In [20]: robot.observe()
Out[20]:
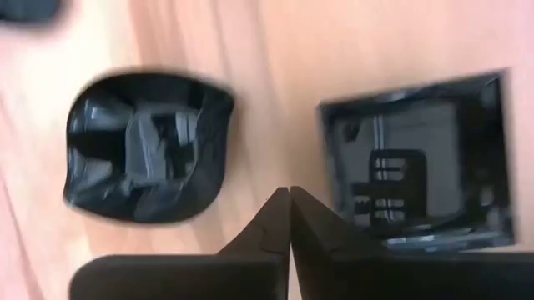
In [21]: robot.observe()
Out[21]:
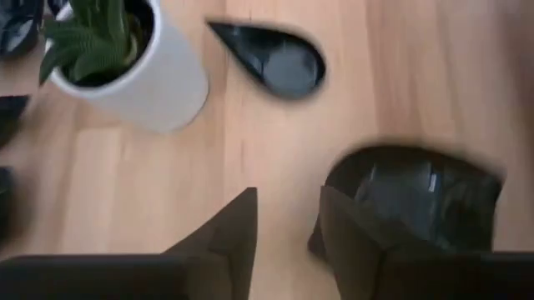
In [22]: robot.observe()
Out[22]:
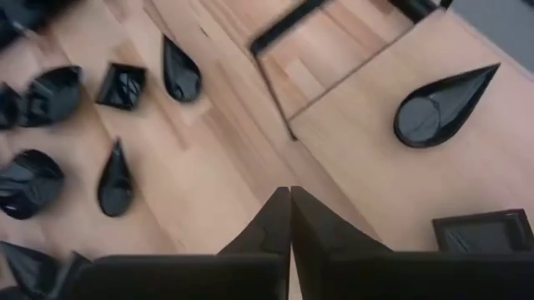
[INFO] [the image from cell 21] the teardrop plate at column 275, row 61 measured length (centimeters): 8
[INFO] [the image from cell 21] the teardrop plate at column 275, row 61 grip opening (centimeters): 4
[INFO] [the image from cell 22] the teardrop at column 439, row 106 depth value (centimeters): 23
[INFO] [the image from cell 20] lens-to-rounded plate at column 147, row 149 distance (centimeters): 14
